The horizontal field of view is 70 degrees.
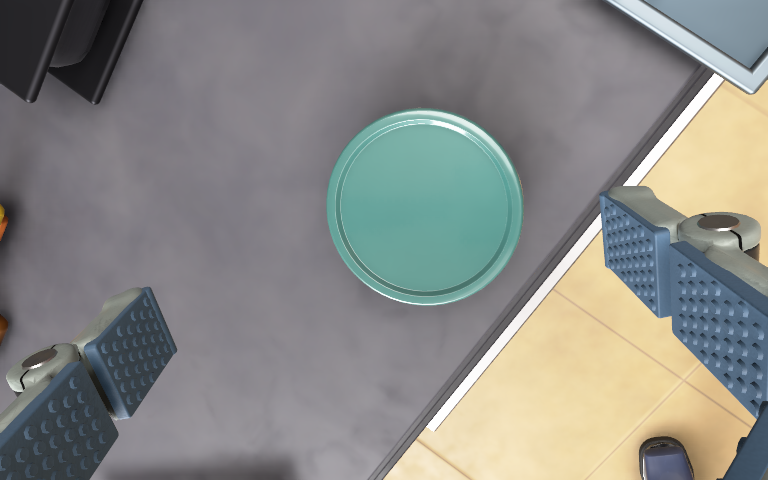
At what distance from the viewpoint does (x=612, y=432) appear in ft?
3.587

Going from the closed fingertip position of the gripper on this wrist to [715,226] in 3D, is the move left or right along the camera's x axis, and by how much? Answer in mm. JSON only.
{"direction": "right", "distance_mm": 76}

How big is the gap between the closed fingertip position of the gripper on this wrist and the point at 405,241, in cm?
9.0

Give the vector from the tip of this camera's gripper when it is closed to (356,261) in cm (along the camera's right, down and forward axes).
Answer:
(-1.1, 0.0, 9.6)

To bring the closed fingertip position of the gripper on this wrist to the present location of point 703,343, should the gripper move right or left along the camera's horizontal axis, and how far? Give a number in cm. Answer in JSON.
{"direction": "right", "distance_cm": 6.9}

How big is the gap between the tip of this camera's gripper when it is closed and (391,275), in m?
0.095

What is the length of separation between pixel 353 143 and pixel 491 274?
8.7cm

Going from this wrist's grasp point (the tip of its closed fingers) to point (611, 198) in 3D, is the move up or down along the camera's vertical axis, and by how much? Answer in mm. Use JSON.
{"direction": "up", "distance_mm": 22}

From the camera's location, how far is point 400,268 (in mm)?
262

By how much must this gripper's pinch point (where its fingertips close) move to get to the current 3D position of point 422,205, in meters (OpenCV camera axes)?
(0.020, -0.027, 0.083)

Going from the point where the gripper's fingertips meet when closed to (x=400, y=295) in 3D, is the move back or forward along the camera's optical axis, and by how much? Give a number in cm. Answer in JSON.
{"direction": "forward", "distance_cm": 9.3}

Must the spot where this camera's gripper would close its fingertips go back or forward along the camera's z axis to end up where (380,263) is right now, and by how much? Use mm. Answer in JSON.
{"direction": "forward", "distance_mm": 94}

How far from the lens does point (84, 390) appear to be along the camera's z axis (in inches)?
5.25

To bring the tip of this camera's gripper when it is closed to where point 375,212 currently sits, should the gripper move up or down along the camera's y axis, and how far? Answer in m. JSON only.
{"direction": "up", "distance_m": 0.024}

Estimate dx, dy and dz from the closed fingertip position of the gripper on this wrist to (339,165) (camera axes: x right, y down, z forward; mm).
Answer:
(-18, -46, 86)

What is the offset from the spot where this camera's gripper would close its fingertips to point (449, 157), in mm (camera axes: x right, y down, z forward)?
(32, -48, 75)

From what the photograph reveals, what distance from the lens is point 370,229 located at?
26.2 centimetres

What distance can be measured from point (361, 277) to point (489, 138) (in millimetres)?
89

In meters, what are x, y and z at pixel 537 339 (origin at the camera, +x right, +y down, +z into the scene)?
(0.305, 0.198, 1.088)
